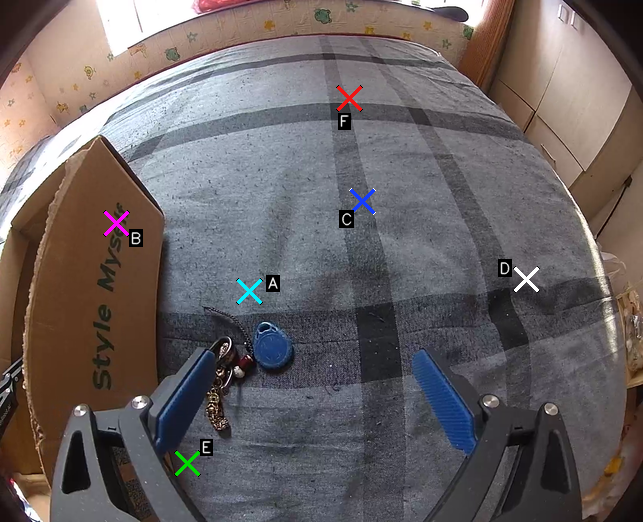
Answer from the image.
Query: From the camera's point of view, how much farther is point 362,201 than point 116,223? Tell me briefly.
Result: With point 116,223 set to zero depth, point 362,201 sits at 83 mm.
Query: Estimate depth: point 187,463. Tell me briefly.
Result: In this image, the depth of point 187,463 is roughly 126 mm.
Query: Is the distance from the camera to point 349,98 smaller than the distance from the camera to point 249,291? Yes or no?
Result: No.
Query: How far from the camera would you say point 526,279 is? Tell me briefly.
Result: The depth of point 526,279 is 168 mm.
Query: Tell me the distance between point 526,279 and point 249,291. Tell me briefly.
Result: A straight line from point 526,279 to point 249,291 would be 244 mm long.
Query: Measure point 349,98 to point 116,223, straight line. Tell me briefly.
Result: The real-world distance between point 349,98 and point 116,223 is approximately 348 mm.
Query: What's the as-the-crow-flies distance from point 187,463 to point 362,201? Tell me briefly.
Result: A straight line from point 187,463 to point 362,201 would be 262 mm long.
